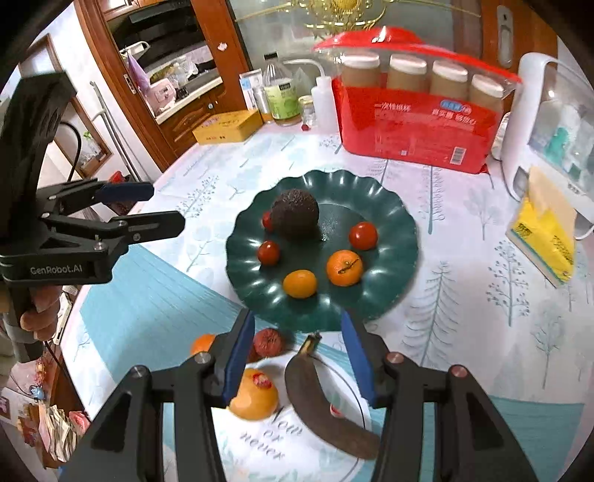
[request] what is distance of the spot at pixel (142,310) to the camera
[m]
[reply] The spot at pixel (142,310) sits about 0.296 m away.
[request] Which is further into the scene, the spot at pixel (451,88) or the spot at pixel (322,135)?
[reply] That's the spot at pixel (322,135).
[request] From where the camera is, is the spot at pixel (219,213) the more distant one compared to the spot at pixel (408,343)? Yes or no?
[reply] yes
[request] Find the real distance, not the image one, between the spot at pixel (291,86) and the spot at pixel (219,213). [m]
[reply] That's roughly 0.340 m.
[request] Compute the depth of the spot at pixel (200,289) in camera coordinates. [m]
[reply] It's about 0.294 m away.
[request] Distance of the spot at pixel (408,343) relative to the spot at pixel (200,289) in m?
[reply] About 0.271 m.
